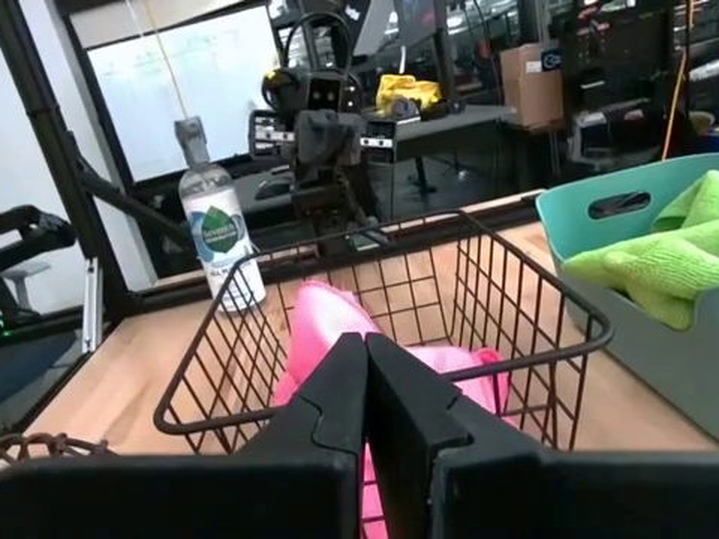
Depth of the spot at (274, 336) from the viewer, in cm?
54.5

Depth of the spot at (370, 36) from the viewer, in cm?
332.6

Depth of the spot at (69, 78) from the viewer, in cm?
334.0

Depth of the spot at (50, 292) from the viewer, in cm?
241.1

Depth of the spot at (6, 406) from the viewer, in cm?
175.5

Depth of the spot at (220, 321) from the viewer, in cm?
67.8

